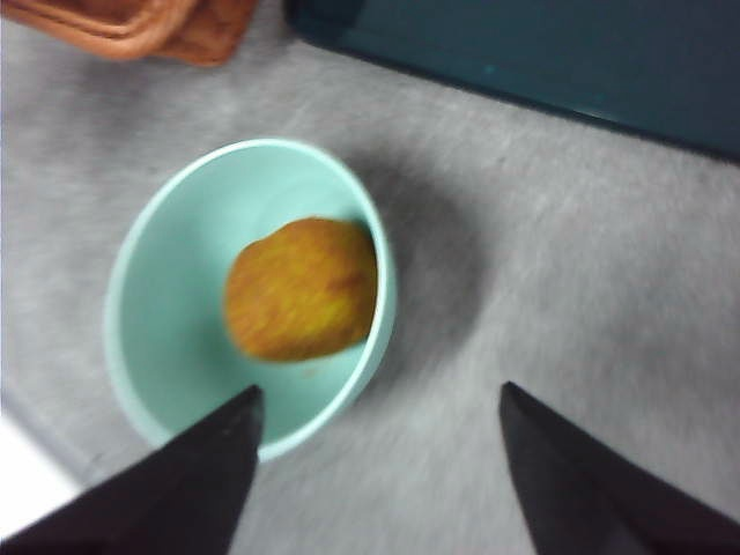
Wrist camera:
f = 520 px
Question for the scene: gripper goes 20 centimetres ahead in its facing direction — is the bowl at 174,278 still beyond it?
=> Nope.
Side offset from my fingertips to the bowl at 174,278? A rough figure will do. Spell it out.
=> Left: nine centimetres.
